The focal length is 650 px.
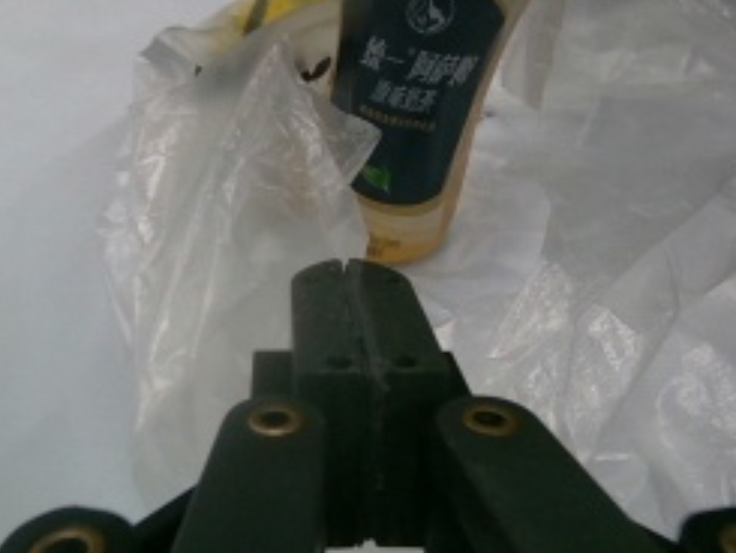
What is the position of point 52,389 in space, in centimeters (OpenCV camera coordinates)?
(-9.7, 3.5, 18.9)

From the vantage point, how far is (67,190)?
246mm

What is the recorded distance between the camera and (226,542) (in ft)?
0.174

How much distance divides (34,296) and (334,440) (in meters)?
0.171

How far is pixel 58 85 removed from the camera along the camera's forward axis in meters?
0.289

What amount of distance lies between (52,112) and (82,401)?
0.494 feet

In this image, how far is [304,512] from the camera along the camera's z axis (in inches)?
2.25

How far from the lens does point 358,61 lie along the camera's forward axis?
0.192 metres

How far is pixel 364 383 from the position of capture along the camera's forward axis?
0.081m

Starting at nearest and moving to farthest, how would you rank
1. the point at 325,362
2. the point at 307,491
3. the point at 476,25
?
1. the point at 307,491
2. the point at 325,362
3. the point at 476,25

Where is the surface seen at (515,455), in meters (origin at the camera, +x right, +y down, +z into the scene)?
(0.014, 0.018, 0.068)

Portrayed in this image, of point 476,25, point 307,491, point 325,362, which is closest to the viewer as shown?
point 307,491

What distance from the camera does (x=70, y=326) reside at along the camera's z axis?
206mm

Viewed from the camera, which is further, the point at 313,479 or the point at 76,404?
the point at 76,404

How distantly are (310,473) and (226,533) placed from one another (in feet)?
0.036

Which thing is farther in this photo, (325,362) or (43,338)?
(43,338)

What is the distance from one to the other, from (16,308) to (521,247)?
0.596 feet

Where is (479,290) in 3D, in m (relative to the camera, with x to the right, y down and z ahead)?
(0.039, 0.005, 0.241)

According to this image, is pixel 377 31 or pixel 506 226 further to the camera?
pixel 506 226

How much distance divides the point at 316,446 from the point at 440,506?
0.65 inches

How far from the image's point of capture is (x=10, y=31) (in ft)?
1.019

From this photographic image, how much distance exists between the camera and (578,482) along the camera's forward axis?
0.064 meters
